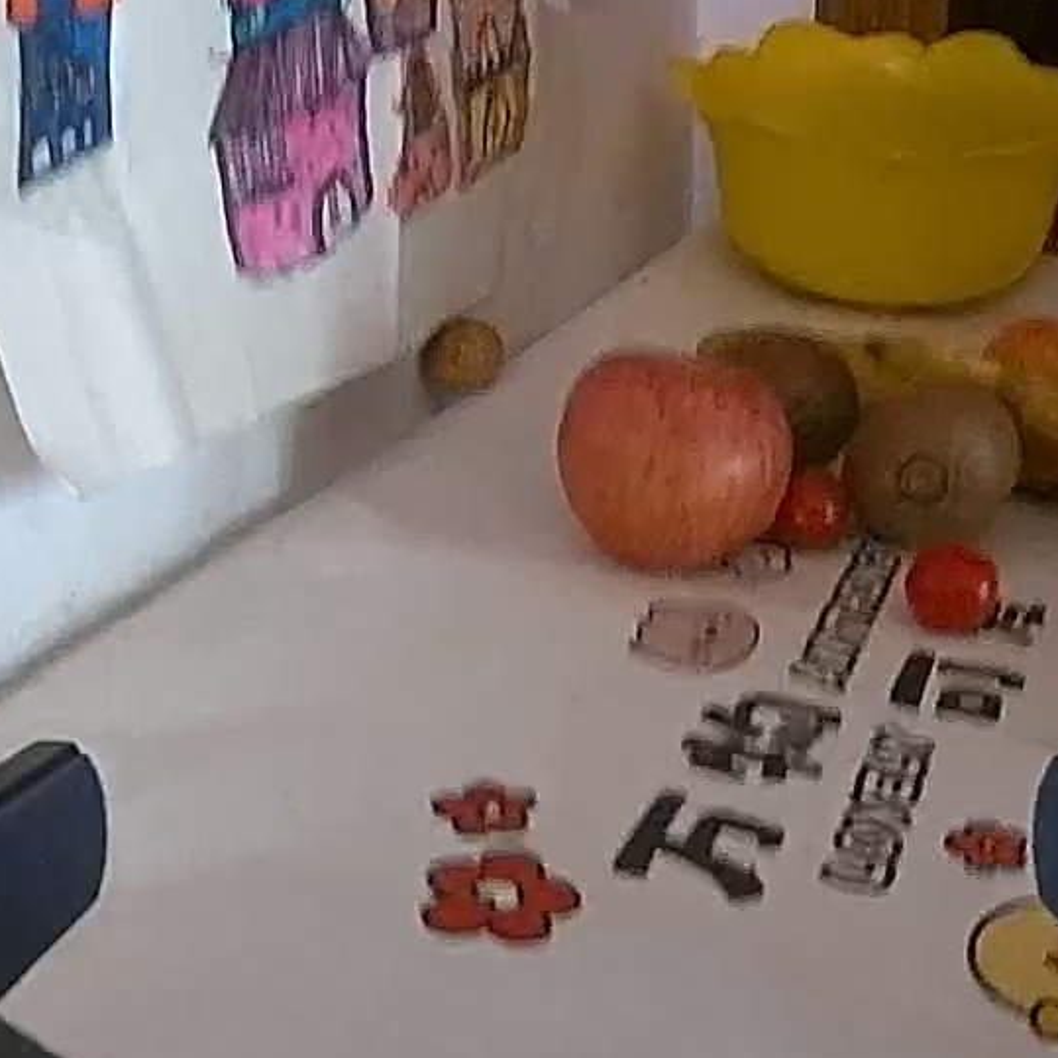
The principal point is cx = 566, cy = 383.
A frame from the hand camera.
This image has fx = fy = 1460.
Q1. What is the position of the apple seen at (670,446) in mm, measured from the camera along the axes x right, y down, z forward?
A1. (27, 12, 407)

Q2. position of the brown kiwi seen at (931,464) wrt camera, x right, y down, z forward, units mm?
A2. (107, 18, 425)

